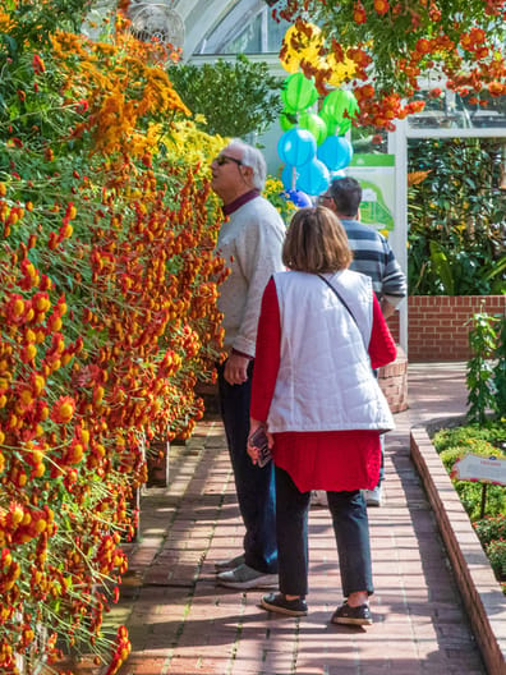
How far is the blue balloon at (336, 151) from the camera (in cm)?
2026.7
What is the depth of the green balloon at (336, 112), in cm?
2084.8
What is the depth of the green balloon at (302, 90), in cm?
1977.7
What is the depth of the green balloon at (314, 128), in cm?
2011.2
